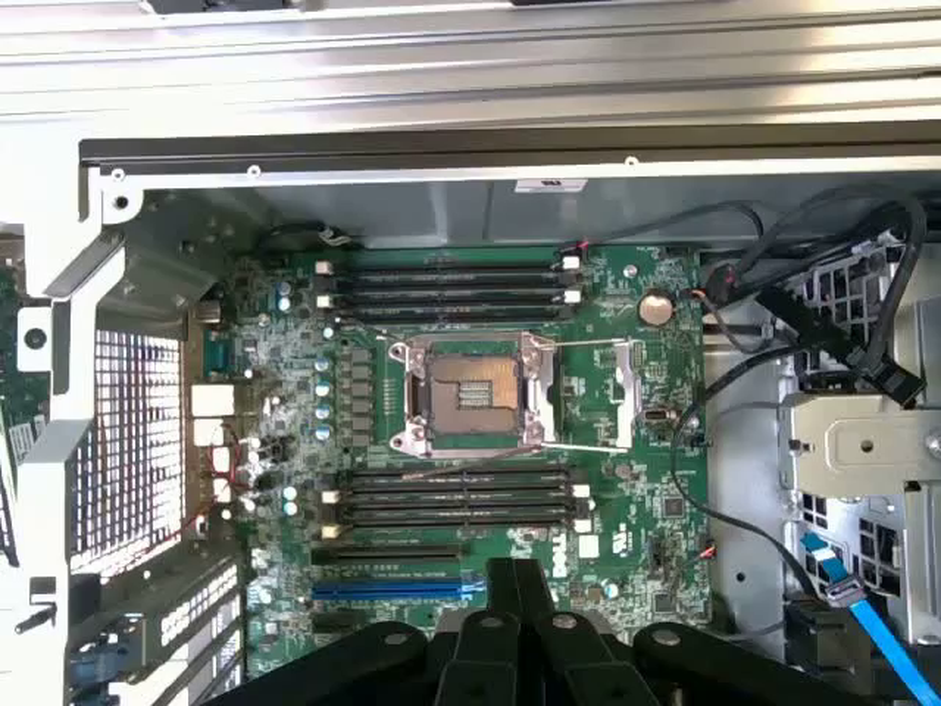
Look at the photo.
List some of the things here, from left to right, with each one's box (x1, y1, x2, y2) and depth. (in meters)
1. green motherboard: [204, 246, 710, 677]; 0.352 m
2. blue expansion slot: [312, 578, 485, 602]; 0.346 m
3. black memory slot: [312, 544, 463, 565]; 0.348 m
4. black memory slot: [337, 304, 572, 325]; 0.358 m
5. black memory slot: [341, 290, 563, 309]; 0.358 m
6. black memory slot: [344, 504, 570, 528]; 0.353 m
7. black memory slot: [344, 488, 569, 509]; 0.354 m
8. black memory slot: [346, 472, 568, 493]; 0.353 m
9. black memory slot: [351, 459, 570, 482]; 0.354 m
10. white plastic connector: [562, 254, 581, 271]; 0.345 m
11. black power cable: [588, 200, 765, 246]; 0.270 m
12. black power cable: [669, 344, 817, 597]; 0.349 m

